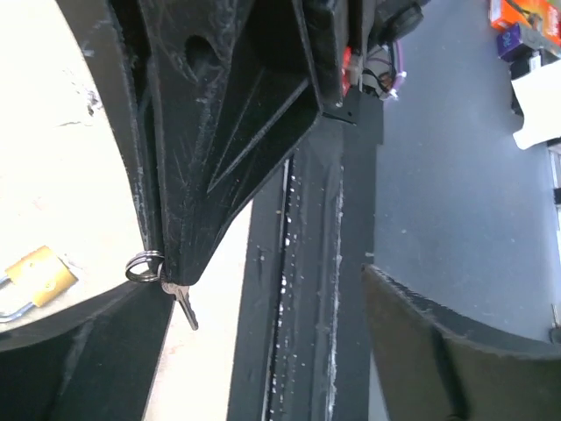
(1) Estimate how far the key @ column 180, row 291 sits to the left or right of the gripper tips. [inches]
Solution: 1.2 in to the left
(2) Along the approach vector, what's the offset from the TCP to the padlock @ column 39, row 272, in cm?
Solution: 5.8 cm
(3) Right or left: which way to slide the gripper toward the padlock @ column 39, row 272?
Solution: left
